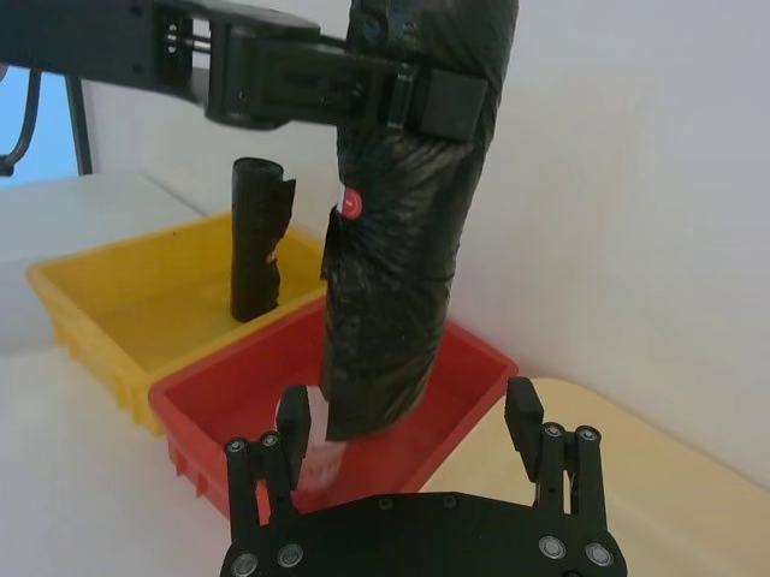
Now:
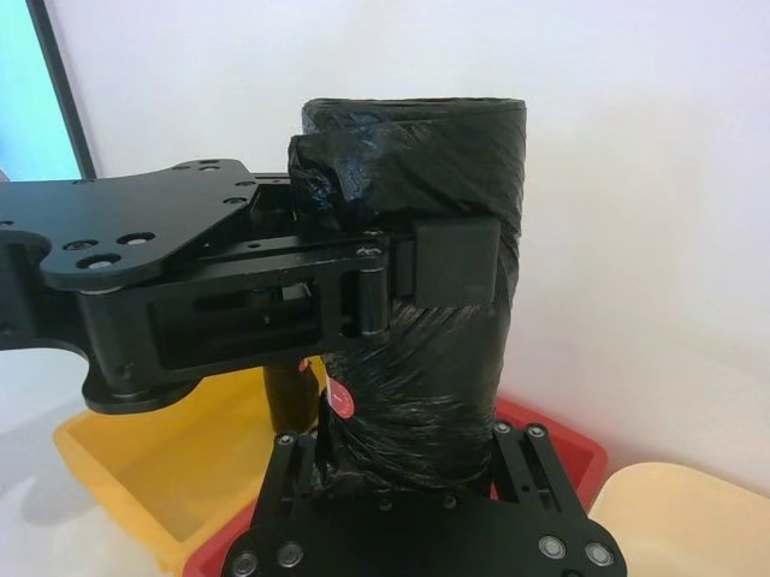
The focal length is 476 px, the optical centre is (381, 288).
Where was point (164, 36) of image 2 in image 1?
out of view
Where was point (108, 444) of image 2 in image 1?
[76, 294]
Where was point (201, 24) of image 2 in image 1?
out of view
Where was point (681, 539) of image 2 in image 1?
hidden
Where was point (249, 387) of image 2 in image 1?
[217, 276]
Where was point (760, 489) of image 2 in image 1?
[625, 407]
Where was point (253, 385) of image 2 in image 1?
[220, 274]
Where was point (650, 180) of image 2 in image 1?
[598, 138]
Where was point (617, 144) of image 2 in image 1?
[579, 103]
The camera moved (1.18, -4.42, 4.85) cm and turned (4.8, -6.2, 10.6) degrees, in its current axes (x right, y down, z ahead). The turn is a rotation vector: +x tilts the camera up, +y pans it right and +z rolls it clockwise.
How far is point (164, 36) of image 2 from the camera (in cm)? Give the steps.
Match in image 1: out of view, so can't triangulate
Depth by eye ≈ 49.2 cm
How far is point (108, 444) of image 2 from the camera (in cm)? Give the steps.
Match in image 1: (76, 294)
Lens distortion: small
Without the rotation = (76, 294) rotated by (-4.8, 6.2, -10.6) degrees = (151, 381)
Shift in y = 381 - 444 = -63 px
Pixels from centre = 381 - 288 = 93 px
Depth = (focal length × move down - pixels from centre × move ahead) / shift = (476 × (-4.42) - 93 × 4.85) / (-63) = (-2103.92 - 451.05) / (-63) = -2554.97 / (-63) = 40.6 cm
